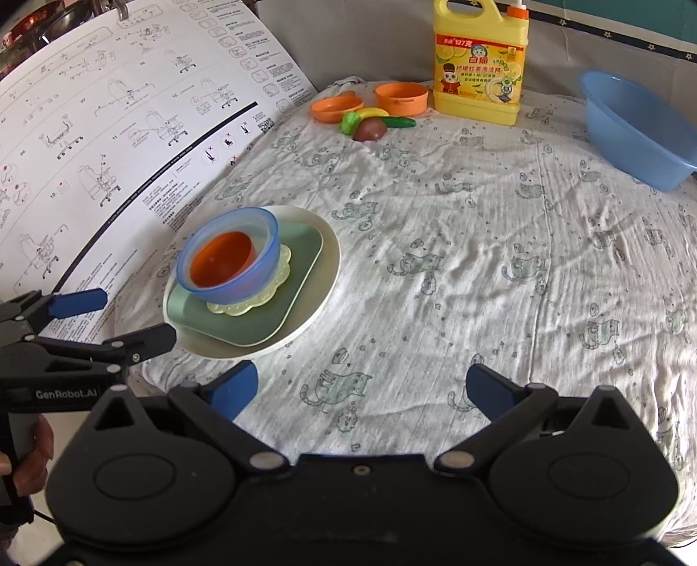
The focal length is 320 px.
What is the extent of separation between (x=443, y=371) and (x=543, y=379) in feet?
0.272

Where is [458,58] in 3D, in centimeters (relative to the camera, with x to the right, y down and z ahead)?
(15.0, -35.4, 39.4)

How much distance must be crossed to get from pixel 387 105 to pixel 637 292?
452 millimetres

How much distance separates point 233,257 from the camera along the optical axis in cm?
27.4

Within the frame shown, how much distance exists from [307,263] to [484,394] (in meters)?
0.214

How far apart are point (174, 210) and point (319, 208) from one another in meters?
0.250

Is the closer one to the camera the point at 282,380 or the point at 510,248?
the point at 282,380

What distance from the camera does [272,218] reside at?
27.6 centimetres

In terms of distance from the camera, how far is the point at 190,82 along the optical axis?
45.1 centimetres

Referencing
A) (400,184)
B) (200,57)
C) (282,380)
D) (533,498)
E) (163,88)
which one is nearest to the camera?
(533,498)

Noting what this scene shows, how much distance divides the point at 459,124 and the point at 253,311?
414 mm

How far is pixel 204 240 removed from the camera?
0.287 metres

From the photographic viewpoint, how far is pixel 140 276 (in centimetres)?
37.7

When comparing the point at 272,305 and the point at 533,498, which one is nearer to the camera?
the point at 533,498

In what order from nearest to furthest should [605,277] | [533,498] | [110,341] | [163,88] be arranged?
[533,498] → [110,341] → [605,277] → [163,88]

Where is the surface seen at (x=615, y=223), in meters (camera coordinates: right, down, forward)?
(0.319, -0.080, 0.307)

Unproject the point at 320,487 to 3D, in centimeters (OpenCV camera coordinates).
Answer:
(-0.7, 3.5, 4.9)

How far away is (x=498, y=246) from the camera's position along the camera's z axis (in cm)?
30.0

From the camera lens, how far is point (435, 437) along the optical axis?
0.201m

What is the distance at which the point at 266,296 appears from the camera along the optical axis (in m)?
0.274

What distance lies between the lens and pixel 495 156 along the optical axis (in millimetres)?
391

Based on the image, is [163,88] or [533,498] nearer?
[533,498]

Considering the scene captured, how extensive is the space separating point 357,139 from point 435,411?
0.390m
